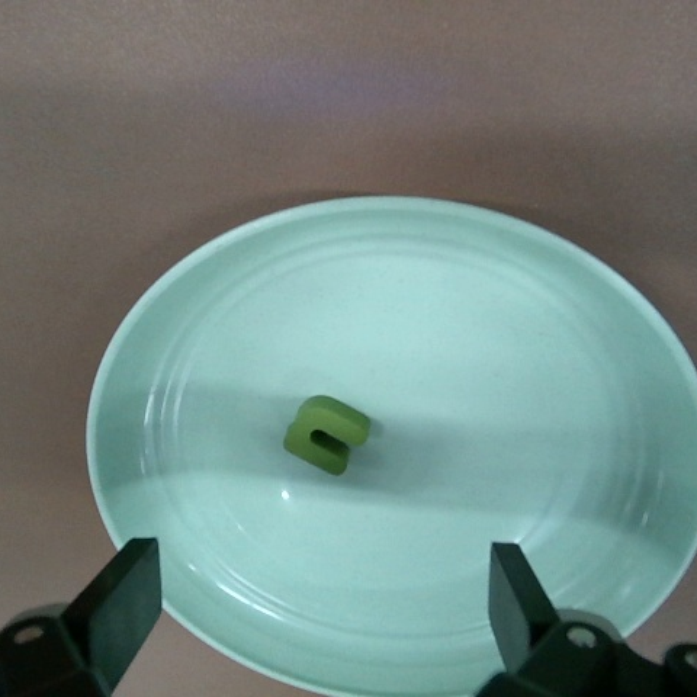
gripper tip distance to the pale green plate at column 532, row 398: 8 cm.
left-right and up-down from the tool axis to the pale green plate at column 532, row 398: 7 cm right, then 4 cm up.
